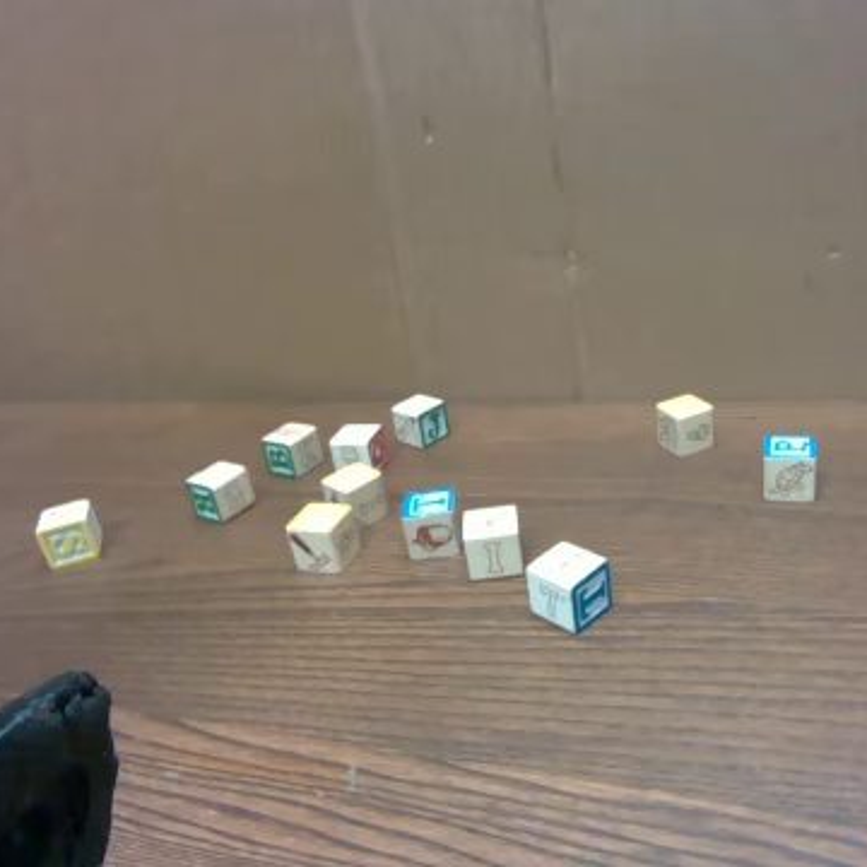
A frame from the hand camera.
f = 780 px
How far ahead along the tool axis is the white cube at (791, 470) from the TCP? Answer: approx. 34.4 cm
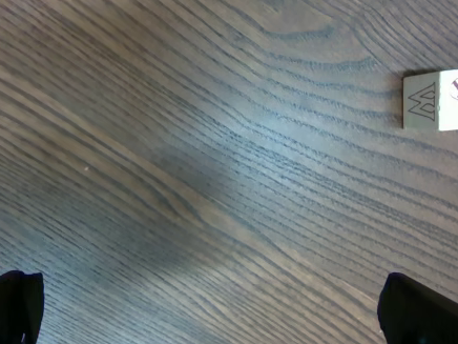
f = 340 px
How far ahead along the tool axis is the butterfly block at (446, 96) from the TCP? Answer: approx. 10.4 cm
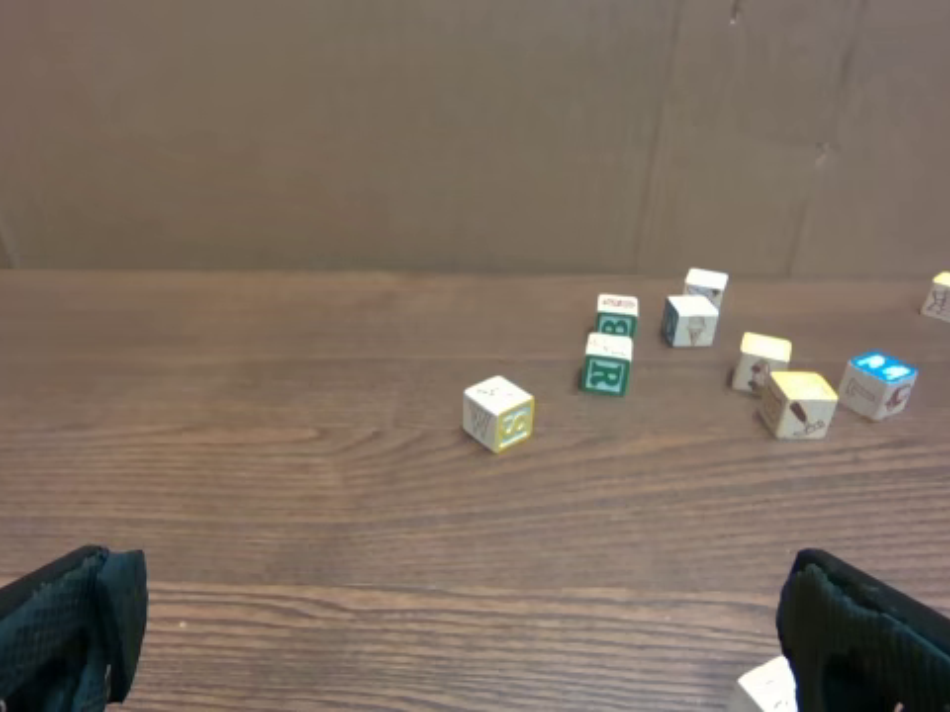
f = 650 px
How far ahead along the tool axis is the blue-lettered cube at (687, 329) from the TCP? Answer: approx. 37.1 cm
